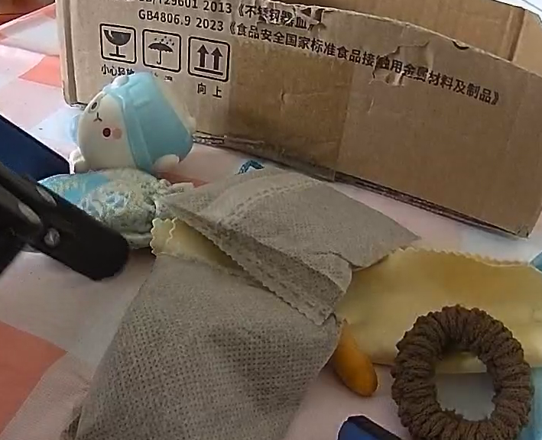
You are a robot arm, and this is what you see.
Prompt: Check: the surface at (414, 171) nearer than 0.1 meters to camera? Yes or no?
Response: No

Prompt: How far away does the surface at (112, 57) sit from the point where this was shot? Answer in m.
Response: Approx. 0.272 meters

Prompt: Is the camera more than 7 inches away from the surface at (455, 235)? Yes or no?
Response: Yes

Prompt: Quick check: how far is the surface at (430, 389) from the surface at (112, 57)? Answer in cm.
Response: Approx. 21.4 centimeters

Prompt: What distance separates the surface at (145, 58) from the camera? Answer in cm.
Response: Approx. 26.6 centimeters

